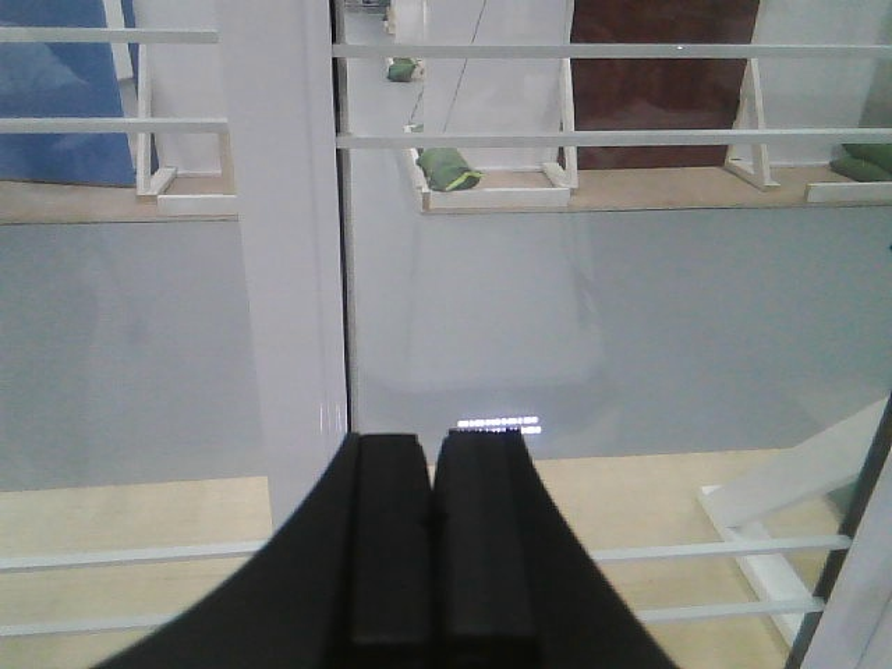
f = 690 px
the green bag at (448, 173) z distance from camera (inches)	22
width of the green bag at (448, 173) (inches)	2
